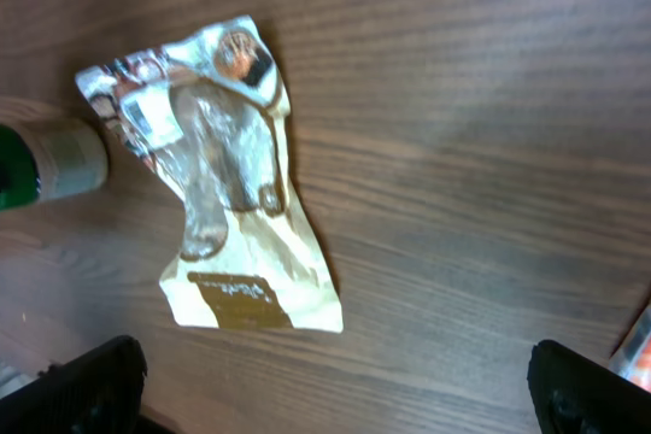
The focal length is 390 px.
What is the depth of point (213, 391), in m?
0.393
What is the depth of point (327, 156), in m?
0.255
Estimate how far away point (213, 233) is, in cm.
28.5
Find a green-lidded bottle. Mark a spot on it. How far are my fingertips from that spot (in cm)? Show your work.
Where the fingertips would meet: at (344, 359), depth: about 9.5 cm
Green-lidded bottle: at (33, 162), depth: about 29.6 cm
Ahead = object depth - fingertip depth = 29.6 - 9.5 = 20.1 cm
Right of the fingertips: about -23.8 cm
Down from the fingertips: about -7.5 cm
Total distance = sqrt(ahead^2 + right^2 + down^2) = sqrt(20.1^2 + (-23.8)^2 + (-7.5)^2) = 32.0 cm
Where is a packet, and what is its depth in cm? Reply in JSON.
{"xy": [188, 98], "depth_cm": 25.3}
